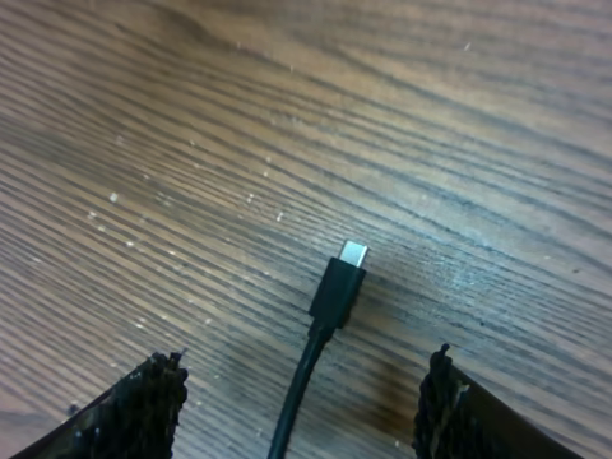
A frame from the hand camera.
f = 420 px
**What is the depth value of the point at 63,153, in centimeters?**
16.4 cm

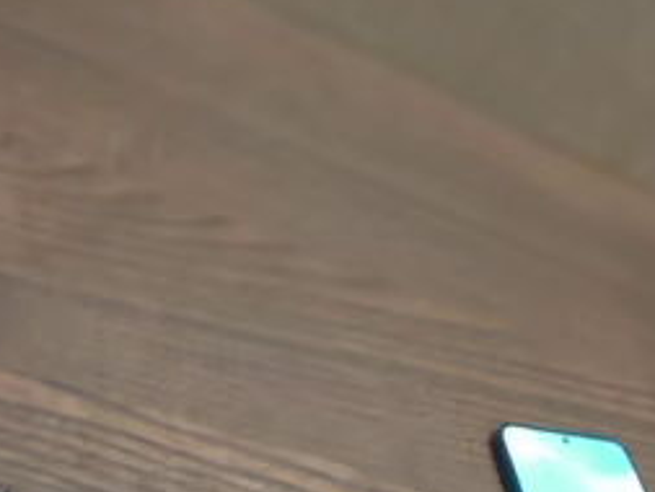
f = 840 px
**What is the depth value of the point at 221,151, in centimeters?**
43.5 cm

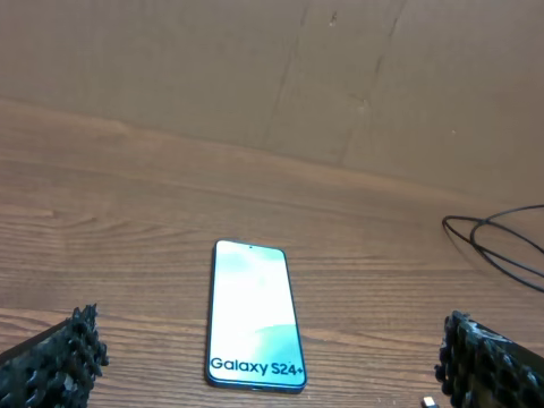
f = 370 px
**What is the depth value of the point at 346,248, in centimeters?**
45.4 cm

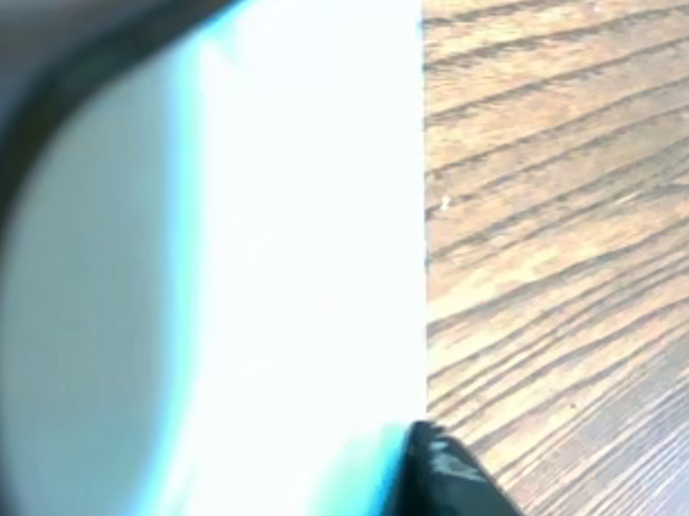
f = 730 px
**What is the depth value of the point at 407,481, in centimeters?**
10.1 cm

